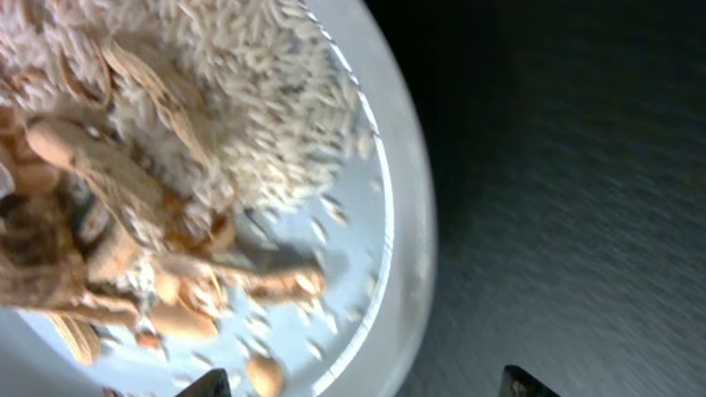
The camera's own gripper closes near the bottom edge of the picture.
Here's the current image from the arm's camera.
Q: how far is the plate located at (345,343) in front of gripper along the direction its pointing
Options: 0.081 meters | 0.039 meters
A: 0.039 meters
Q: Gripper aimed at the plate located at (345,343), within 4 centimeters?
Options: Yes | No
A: Yes
